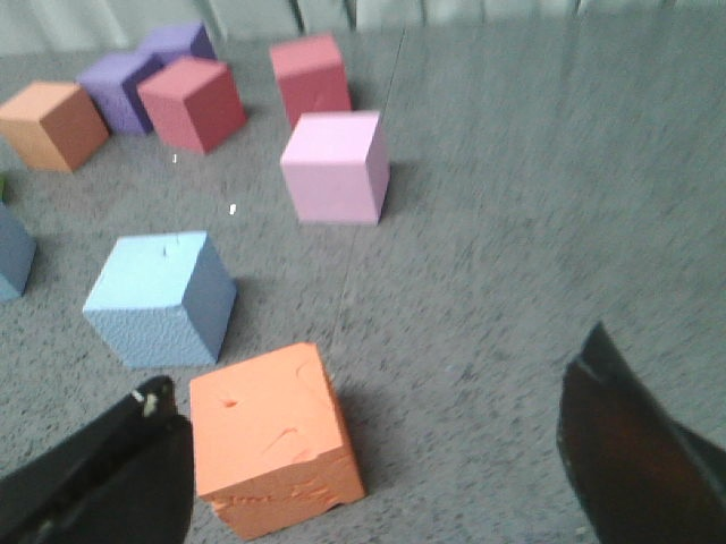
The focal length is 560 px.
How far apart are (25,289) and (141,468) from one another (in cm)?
39.6

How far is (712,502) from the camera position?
68mm

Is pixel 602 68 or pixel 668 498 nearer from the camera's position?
pixel 668 498

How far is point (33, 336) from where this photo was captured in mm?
391

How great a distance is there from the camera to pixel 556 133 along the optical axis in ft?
1.525

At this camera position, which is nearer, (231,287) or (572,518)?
(572,518)

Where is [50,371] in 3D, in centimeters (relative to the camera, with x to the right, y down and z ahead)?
(-20.1, 7.3, 36.7)

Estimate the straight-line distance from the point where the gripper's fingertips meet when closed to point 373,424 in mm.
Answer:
199

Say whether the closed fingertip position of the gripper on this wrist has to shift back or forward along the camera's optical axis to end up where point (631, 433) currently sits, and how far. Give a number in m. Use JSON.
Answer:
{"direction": "back", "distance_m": 0.029}

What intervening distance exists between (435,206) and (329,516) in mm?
233

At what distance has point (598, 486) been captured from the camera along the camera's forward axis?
3.92 inches

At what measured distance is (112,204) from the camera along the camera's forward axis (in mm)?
488

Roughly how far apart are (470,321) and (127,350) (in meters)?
0.210

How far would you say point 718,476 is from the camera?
7.2 cm

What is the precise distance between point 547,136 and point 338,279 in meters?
0.219

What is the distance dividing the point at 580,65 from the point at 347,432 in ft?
1.387

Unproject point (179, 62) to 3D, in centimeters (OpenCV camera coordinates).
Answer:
(-17.0, -18.6, 53.4)

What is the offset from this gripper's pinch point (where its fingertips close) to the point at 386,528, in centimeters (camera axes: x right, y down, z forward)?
(1.0, 9.7, 15.2)

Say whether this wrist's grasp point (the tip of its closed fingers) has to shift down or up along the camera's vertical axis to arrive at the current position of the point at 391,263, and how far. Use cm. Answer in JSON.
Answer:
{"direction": "up", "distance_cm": 2.9}

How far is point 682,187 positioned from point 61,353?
44.2 centimetres

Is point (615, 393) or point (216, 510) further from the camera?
point (216, 510)

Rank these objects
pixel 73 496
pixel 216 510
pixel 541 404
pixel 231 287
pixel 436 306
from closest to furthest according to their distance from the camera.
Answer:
1. pixel 73 496
2. pixel 216 510
3. pixel 541 404
4. pixel 436 306
5. pixel 231 287

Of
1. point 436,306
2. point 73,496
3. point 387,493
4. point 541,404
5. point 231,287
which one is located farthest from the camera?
point 231,287

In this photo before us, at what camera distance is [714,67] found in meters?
0.500

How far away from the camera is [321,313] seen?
14.42 inches

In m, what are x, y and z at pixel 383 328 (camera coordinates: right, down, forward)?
(0.015, 0.044, 0.351)

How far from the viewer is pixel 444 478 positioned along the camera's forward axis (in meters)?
0.281
